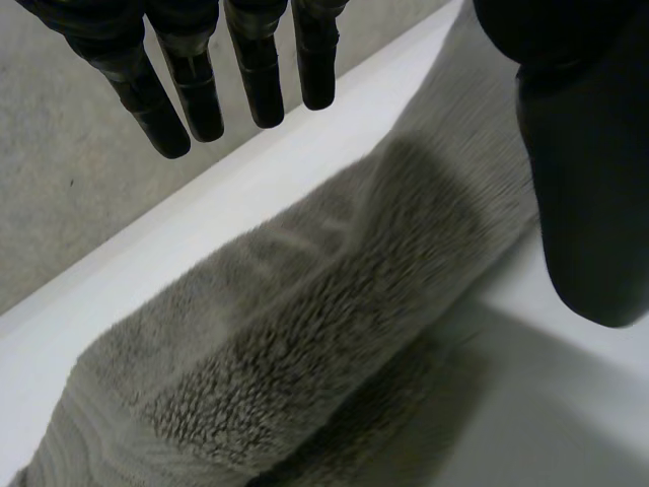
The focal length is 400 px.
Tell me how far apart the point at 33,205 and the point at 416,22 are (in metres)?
0.75

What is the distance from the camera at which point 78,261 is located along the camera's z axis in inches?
24.30

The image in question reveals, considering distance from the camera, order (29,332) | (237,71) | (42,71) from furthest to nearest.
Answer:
1. (237,71)
2. (42,71)
3. (29,332)

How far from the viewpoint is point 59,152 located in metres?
0.58

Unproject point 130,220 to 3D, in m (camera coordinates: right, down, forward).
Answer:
(-0.318, -0.043, 0.645)

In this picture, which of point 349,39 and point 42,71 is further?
point 349,39

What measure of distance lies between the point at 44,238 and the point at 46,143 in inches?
5.60

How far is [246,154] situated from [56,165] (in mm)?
279

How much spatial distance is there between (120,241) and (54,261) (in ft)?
0.42

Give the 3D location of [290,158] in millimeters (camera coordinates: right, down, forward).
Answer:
(-47, -118, 532)

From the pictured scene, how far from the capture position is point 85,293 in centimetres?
46.9

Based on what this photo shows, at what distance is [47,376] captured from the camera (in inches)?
14.20

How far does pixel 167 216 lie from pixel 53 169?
19.5 centimetres

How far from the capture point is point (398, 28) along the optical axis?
30.42 inches

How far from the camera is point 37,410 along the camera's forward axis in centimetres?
32.8

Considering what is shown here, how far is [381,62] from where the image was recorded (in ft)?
2.31

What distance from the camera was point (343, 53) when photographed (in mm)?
735

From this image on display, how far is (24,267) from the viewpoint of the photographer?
0.60 metres

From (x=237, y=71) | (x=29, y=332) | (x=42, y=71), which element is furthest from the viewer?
(x=237, y=71)

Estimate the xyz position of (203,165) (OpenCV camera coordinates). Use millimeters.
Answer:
(-207, -137, 675)

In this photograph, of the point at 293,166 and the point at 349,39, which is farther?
the point at 349,39

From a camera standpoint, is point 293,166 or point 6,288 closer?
point 293,166

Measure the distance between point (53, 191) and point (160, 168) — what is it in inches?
6.13
